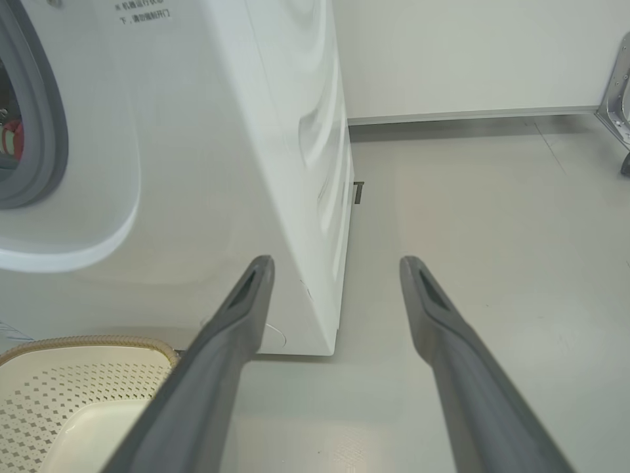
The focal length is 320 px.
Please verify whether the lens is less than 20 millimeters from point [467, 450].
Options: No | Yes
No
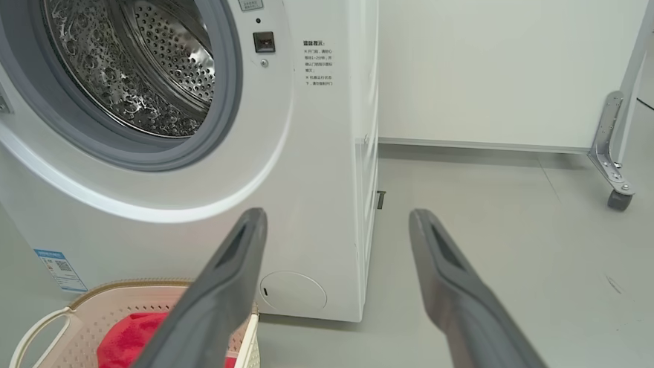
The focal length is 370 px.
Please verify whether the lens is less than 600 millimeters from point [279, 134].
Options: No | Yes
Yes
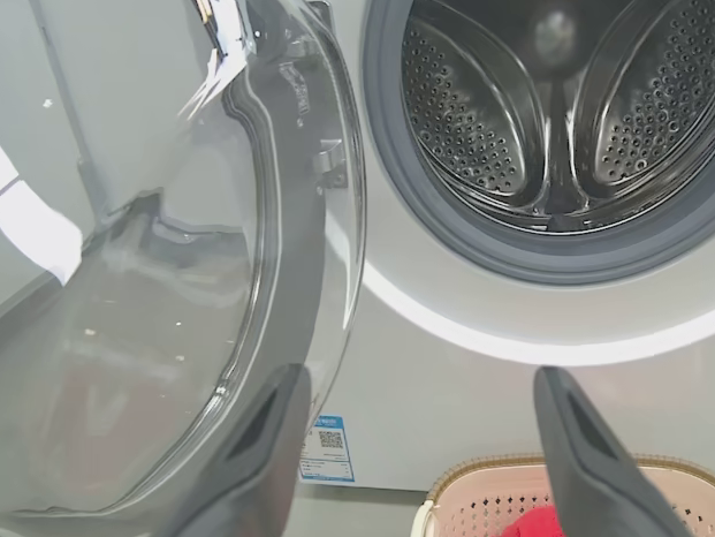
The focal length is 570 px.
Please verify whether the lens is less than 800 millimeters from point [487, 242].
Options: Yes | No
Yes
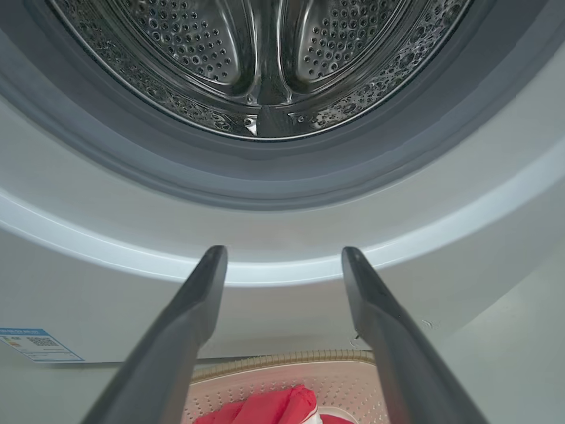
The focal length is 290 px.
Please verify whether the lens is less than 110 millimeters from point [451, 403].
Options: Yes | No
Yes
